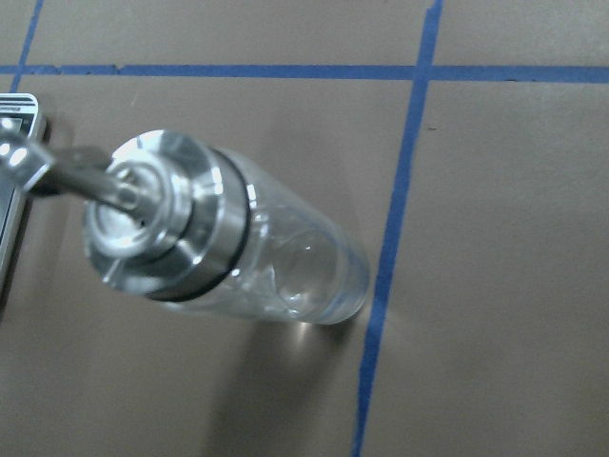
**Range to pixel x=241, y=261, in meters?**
~0.141 m

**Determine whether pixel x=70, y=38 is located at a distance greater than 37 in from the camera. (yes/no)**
no

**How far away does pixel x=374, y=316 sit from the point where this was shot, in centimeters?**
~26.6 cm

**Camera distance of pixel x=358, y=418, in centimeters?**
~25.7 cm

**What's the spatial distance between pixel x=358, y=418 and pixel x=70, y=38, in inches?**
~16.3 in

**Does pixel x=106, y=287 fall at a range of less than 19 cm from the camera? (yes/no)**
no

